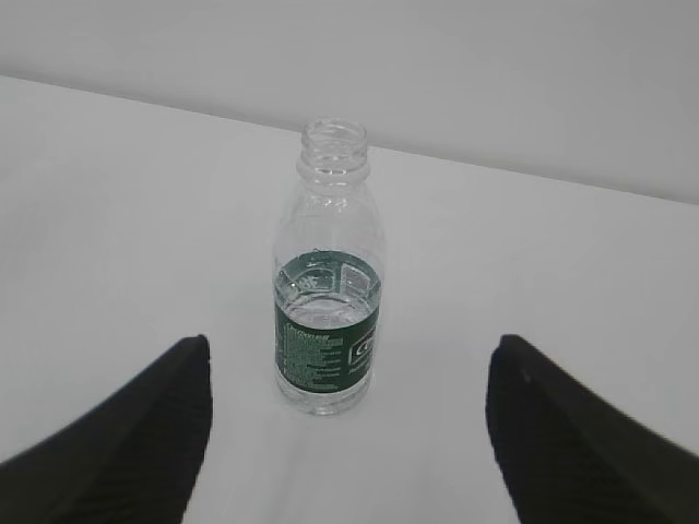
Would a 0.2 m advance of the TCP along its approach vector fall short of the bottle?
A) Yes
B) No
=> B)
